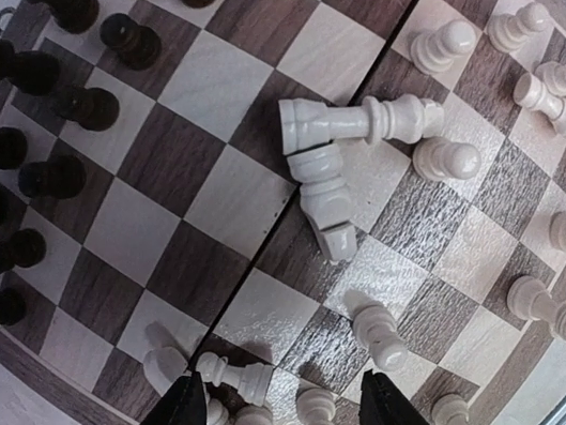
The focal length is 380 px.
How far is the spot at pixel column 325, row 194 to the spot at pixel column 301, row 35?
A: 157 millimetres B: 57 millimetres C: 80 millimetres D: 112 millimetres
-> B: 57 millimetres
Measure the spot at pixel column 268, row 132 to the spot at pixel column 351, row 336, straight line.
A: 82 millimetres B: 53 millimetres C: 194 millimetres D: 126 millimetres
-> A: 82 millimetres
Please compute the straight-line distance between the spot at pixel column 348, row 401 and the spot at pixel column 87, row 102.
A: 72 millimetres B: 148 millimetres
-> B: 148 millimetres
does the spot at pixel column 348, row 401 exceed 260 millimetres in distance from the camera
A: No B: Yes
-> A: No
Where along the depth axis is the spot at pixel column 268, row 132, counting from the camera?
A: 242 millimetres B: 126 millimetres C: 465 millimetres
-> B: 126 millimetres
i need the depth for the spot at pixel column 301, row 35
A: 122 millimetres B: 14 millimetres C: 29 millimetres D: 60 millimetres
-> A: 122 millimetres
